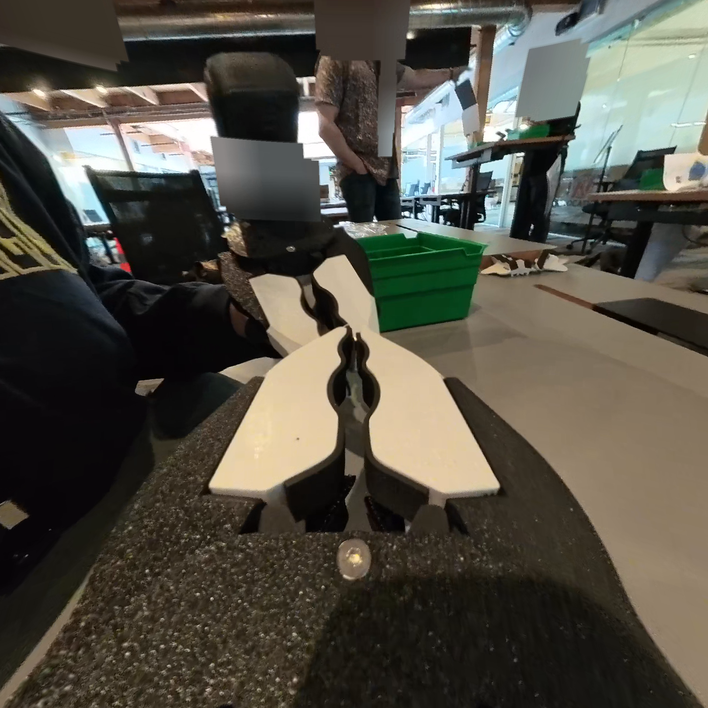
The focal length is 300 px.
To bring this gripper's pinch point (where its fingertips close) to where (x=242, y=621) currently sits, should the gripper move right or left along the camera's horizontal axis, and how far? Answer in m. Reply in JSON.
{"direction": "left", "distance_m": 0.016}

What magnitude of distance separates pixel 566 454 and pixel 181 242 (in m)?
1.477

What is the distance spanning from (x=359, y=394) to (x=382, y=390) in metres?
0.194

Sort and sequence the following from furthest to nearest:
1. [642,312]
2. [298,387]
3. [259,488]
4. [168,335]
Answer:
[642,312] → [168,335] → [298,387] → [259,488]

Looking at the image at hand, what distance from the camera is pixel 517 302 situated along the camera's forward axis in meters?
0.484

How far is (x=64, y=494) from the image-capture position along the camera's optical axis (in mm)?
171

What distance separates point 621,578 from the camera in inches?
5.68

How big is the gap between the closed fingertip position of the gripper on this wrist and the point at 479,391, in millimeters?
191

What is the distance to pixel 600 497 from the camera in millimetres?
181

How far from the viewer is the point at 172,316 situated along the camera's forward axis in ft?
0.970

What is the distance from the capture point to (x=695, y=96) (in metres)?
3.013

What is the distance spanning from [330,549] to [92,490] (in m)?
0.231

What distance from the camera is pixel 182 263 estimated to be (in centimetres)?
126.0

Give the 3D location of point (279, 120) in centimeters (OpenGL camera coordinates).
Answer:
(-4.0, 12.5, -15.9)

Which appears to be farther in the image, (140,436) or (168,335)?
(168,335)

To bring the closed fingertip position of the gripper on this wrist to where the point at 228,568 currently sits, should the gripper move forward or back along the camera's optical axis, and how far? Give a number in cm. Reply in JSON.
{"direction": "back", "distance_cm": 9.6}

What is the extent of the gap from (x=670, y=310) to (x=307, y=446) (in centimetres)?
57.3

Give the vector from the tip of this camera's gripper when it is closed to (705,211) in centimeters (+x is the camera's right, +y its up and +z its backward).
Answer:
(158.5, 63.5, -119.8)

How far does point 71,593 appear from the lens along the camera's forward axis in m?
0.156

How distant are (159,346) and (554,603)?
34.6cm

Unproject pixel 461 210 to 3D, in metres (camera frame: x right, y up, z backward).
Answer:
(1.444, 1.930, -3.991)

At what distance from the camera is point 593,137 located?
4.104 metres

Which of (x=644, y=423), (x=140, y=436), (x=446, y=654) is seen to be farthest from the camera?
(x=140, y=436)

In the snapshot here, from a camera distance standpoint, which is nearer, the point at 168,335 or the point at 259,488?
the point at 259,488

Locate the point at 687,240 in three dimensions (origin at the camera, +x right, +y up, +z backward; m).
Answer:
(2.220, 0.757, -1.977)

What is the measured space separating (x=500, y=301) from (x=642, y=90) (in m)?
5.254

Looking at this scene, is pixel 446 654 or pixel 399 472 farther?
pixel 399 472
